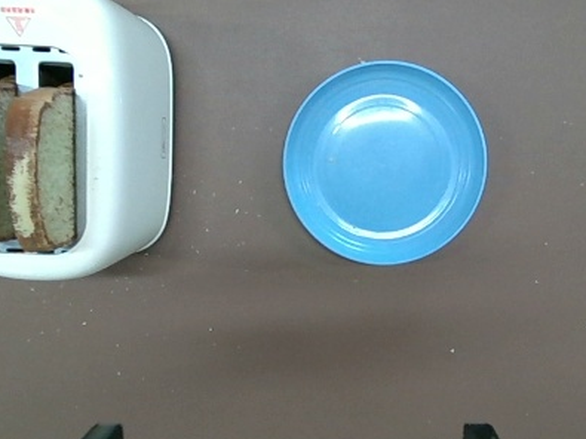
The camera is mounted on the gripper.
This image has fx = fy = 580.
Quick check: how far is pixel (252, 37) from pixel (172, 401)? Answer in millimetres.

Roughly 388 mm

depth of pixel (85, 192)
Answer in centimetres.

Roughly 43.7 cm

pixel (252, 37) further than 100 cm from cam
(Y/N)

N

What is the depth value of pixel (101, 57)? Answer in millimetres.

Roughly 421 mm

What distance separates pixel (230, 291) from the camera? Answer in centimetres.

Roughly 60.4 cm

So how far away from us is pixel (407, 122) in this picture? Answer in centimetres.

Roughly 56.4 cm

